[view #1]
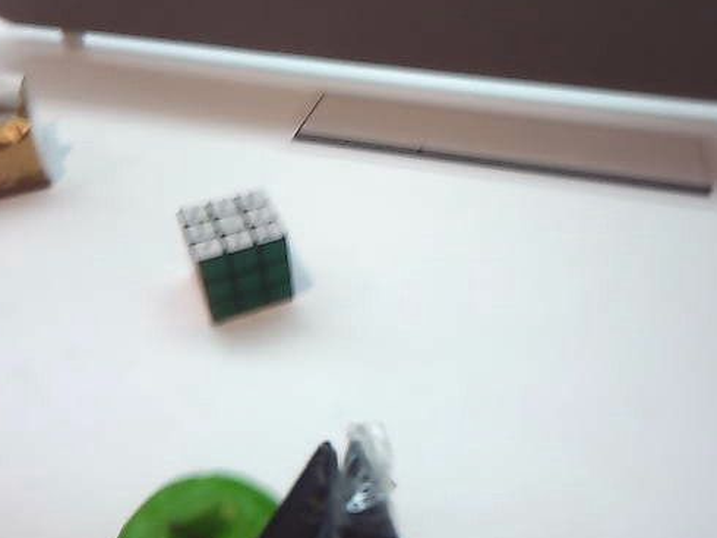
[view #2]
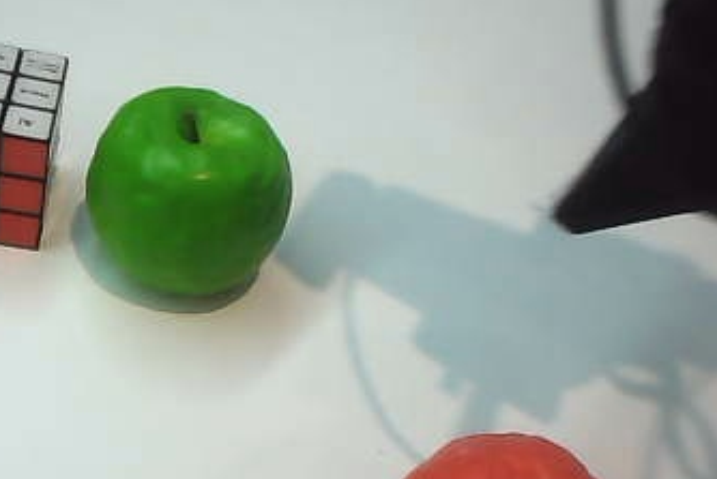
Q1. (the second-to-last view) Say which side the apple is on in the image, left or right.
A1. left

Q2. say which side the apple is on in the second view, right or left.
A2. left

